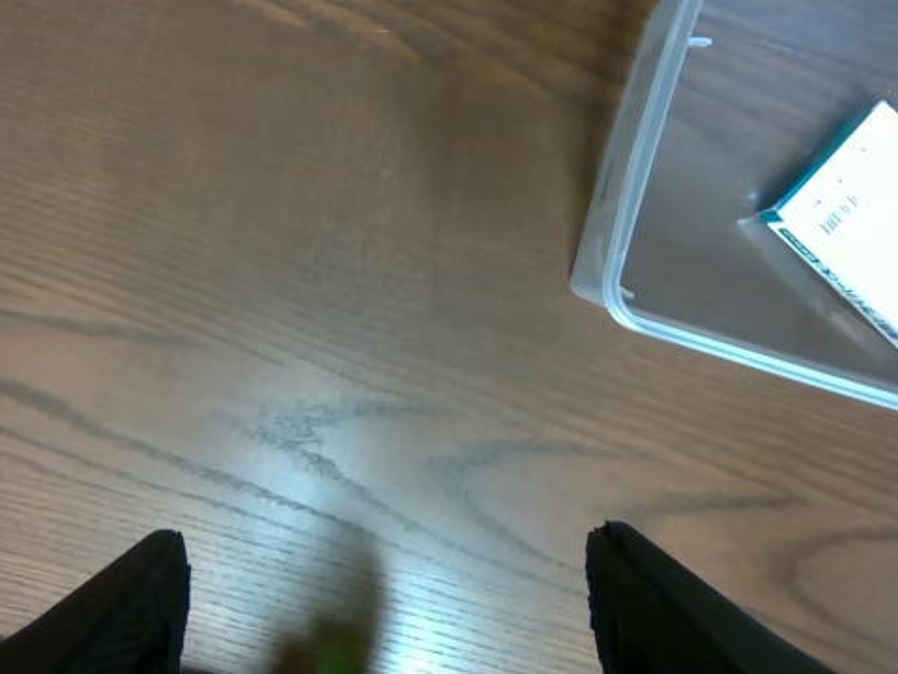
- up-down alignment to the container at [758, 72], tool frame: 5.8 cm up
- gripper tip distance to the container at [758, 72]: 35.3 cm
